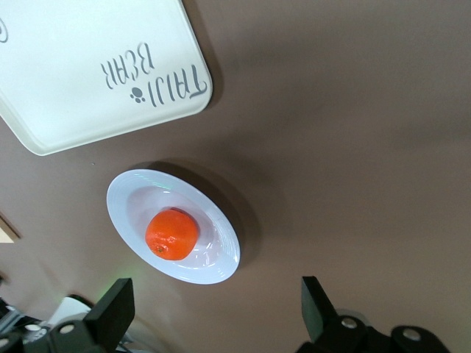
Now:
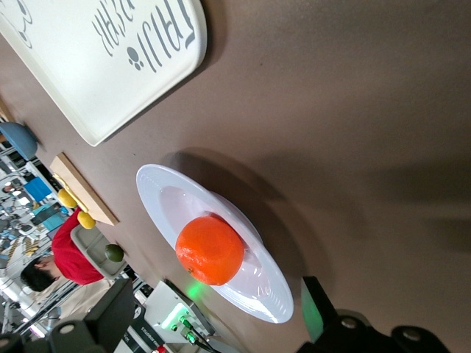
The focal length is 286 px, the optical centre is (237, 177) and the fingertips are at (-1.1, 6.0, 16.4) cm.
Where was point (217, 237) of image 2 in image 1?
[183, 222]
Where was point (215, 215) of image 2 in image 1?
[176, 209]
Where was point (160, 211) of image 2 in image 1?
[123, 210]
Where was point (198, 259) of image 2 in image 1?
[169, 238]
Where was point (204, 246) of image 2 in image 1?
[174, 229]
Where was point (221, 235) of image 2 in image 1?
[186, 221]
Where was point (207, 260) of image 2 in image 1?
[176, 239]
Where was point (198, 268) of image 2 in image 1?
[168, 245]
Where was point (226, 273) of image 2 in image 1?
[186, 249]
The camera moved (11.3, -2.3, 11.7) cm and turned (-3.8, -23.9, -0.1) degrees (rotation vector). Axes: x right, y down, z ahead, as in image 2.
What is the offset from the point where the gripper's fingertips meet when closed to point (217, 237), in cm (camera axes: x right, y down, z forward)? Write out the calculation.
Match in image 1: (183, 222)
Lens distortion: small
Corrected for the turn = (183, 222) rotated by (3.8, 23.9, 0.1) degrees = (304, 203)
Disparity in x = 304 - 217 = 87 px
Pixels from centre = 304 - 237 = 67 px
Depth = (focal length * move right - pixels from centre * move ahead) / disparity = (286 * 11.3 - 67 * 11.7) / 87 = (3231.8 - 783.9) / 87 = 2447.9 / 87 = 28.1 cm
Right of the camera = (x - centre x) * depth / focal length = (217 - 237) * 28.1 / 286 = -2.0 cm
Down from the camera = (y - centre y) * depth / focal length = (237 - 177) * 28.1 / 286 = 5.9 cm
From the fingertips = (right, down, depth) - fingertips = (-2.0, 5.9, 28.1) - (-1.1, 6.0, 16.4) = (-0.9, -0.1, 11.7) cm
Between the fingers? no
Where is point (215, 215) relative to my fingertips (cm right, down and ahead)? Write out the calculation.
Match in image 1: (176, 209)
Lens distortion: small
Corrected for the turn = (176, 209) rotated by (3.8, 23.9, 0.1) degrees = (297, 190)
Disparity in x = 297 - 215 = 82 px
Pixels from centre = 297 - 237 = 60 px
Depth = (focal length * move right - pixels from centre * move ahead) / disparity = (286 * 11.3 - 60 * 11.7) / 82 = (3231.8 - 702) / 82 = 2529.8 / 82 = 30.9 cm
Right of the camera = (x - centre x) * depth / focal length = (215 - 237) * 30.9 / 286 = -2.4 cm
Down from the camera = (y - centre y) * depth / focal length = (215 - 177) * 30.9 / 286 = 4.1 cm
From the fingertips = (right, down, depth) - fingertips = (-2.4, 4.1, 30.9) - (-1.1, 6.0, 16.4) = (-1.3, -1.9, 14.5) cm
Between the fingers? no
